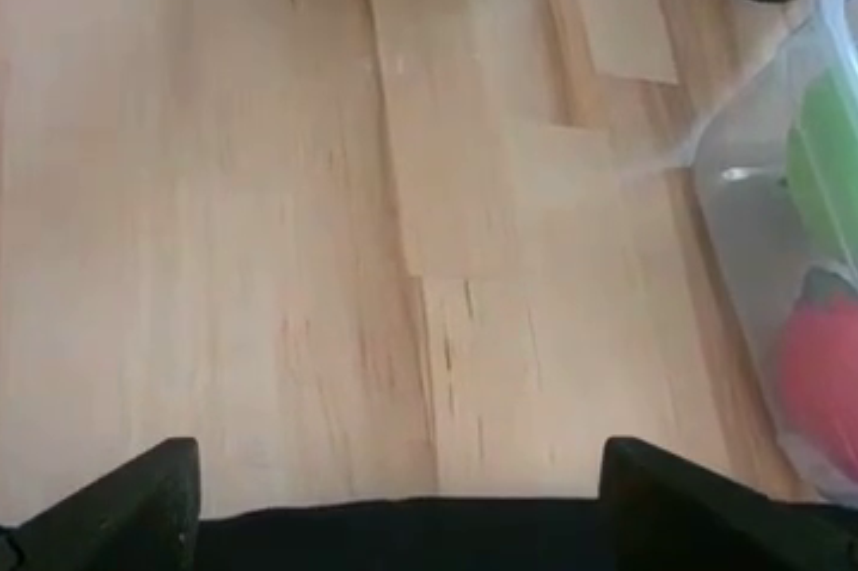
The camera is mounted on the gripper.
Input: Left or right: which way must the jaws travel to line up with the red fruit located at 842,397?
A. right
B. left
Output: A.
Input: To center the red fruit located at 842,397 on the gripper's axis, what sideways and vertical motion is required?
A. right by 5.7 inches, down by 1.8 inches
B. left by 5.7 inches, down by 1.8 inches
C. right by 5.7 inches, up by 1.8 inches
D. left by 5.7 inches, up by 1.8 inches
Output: A.
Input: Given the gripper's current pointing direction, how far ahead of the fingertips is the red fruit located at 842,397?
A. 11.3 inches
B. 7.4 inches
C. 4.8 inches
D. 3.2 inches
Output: C.
